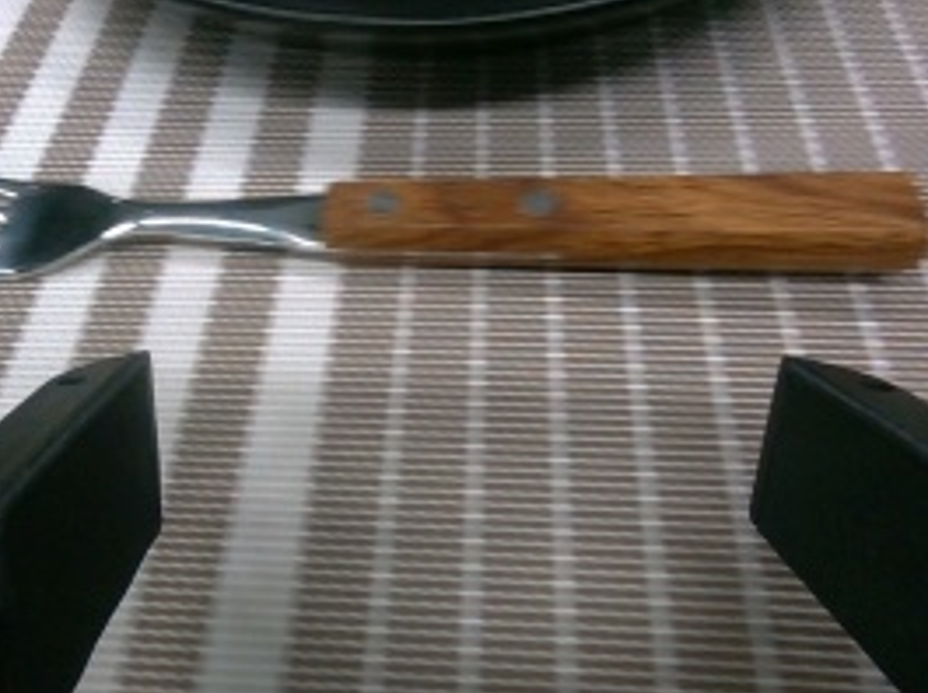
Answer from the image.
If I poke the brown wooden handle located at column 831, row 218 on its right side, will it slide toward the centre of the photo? yes
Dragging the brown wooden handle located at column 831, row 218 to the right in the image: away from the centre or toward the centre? away from the centre
